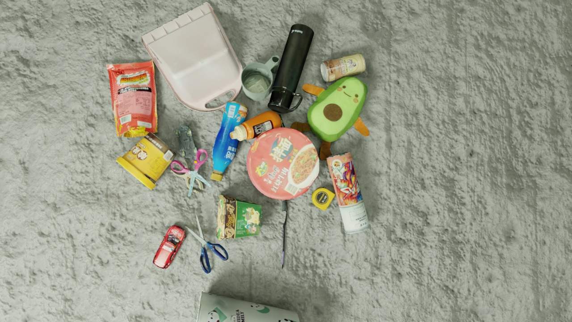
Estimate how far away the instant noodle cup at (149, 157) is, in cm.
108.1
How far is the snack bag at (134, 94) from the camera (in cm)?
111.5
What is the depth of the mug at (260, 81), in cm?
111.7
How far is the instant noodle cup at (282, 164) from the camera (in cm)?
111.2
